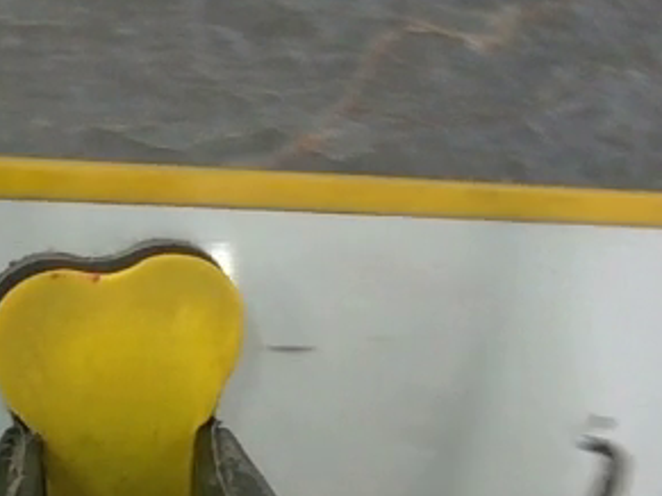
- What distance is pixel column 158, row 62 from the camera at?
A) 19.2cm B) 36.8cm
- B
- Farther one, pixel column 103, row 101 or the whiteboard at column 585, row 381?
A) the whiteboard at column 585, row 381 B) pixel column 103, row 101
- B
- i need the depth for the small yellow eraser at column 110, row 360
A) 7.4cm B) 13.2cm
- B
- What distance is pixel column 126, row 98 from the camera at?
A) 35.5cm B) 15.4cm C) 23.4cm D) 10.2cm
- A
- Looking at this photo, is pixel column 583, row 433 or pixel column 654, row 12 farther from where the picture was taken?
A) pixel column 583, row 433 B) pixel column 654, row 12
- B
